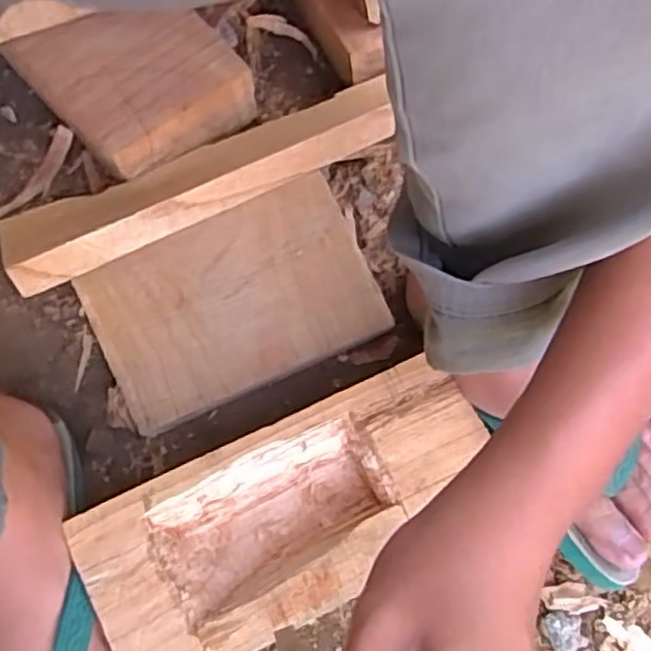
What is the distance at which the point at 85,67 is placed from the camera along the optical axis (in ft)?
1.744

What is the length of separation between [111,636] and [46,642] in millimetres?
34

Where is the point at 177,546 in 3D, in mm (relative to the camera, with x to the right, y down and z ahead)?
(-90, 136, 429)

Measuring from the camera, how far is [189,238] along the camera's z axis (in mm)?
517

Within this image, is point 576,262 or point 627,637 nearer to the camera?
point 576,262

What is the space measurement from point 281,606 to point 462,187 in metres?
0.269

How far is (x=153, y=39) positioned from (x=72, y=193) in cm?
12.7

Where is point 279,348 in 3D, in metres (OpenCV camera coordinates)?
(-0.031, 0.018, 0.496)

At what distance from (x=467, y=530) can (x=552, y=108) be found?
0.142 metres

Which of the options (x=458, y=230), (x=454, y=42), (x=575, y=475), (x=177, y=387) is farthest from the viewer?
(x=177, y=387)

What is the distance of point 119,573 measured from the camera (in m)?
0.411

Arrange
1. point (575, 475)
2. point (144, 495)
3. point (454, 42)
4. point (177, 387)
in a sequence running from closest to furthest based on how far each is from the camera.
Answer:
point (454, 42) → point (575, 475) → point (144, 495) → point (177, 387)

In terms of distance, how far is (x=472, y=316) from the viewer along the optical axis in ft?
1.040

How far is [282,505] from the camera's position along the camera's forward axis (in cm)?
46.0

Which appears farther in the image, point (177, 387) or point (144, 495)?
point (177, 387)

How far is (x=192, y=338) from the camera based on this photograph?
0.498 metres

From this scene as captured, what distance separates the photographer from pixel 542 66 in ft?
0.571

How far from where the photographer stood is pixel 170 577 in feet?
1.356

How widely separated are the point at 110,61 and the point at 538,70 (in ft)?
1.404

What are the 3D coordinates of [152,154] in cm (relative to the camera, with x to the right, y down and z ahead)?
(-12.1, -11.9, 53.1)

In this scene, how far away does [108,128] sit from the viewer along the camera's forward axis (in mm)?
519

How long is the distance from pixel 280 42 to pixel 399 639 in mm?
507

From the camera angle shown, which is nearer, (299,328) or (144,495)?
(144,495)
